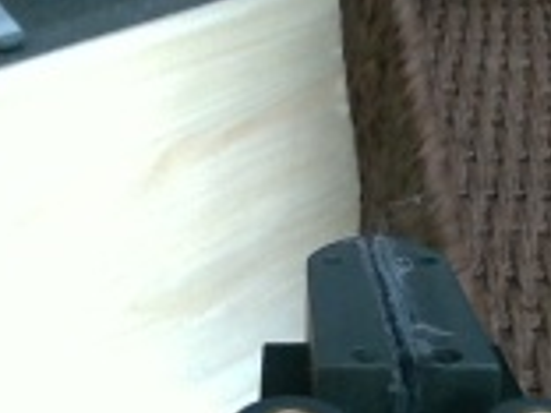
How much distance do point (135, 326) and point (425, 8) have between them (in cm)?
26.3

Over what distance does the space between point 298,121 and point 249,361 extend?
14.3cm

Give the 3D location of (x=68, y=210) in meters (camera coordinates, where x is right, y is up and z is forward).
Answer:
(-0.087, -0.002, 0.327)

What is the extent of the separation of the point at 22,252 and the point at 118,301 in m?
0.05

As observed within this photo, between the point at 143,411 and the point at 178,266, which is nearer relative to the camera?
the point at 143,411

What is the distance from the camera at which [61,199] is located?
13.07 inches

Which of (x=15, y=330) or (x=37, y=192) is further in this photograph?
(x=37, y=192)

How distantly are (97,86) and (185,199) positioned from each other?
9.8 centimetres

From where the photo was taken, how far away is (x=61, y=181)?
1.114 feet

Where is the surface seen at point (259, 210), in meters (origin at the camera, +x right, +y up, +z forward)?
(-0.007, -0.002, 0.327)

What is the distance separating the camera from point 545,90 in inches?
15.14

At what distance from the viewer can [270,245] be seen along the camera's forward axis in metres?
0.31

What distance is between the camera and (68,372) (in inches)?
10.47

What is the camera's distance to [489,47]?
41.2 cm

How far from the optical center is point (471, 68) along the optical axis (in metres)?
0.40

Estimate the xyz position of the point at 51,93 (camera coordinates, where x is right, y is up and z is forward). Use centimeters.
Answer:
(-11.1, 5.5, 38.7)

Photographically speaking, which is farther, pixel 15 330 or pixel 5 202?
pixel 5 202

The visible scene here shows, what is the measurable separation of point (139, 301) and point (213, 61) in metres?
0.17

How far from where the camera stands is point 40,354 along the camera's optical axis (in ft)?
0.89

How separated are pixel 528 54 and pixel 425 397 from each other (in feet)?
1.20

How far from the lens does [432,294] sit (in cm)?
9.4
